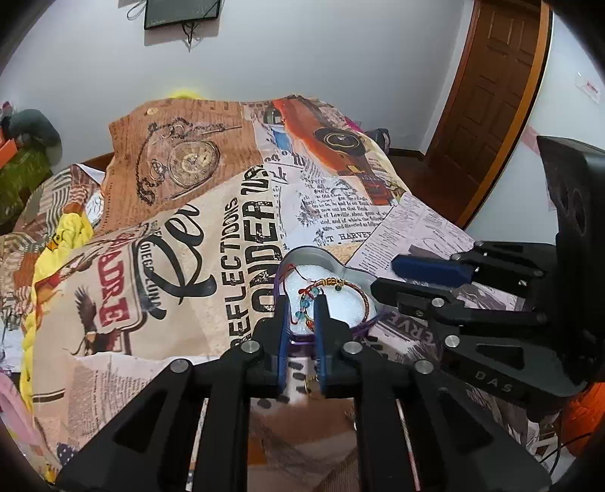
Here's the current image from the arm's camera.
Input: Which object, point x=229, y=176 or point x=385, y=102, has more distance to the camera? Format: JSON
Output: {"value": "point x=385, y=102"}
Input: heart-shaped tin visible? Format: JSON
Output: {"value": true}
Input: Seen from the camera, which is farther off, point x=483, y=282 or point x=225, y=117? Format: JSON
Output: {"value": "point x=225, y=117"}
